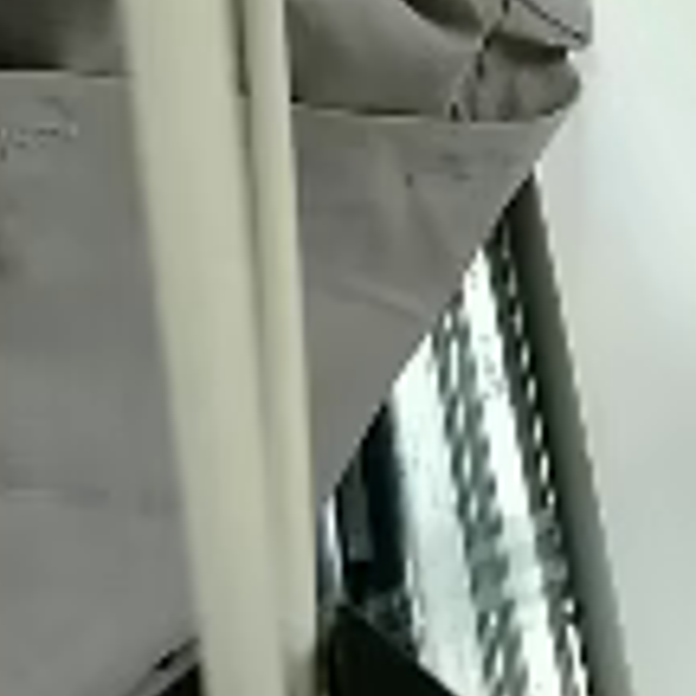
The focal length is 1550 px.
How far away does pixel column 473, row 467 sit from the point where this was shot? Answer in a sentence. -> Pixel column 473, row 467 appears at a camera distance of 13.1 in.
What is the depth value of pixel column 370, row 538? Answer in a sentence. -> Pixel column 370, row 538 lies at roughly 12.5 in from the camera.
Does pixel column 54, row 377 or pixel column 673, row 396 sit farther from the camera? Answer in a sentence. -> From the camera's viewpoint, the farther of pixel column 54, row 377 and pixel column 673, row 396 is pixel column 673, row 396.
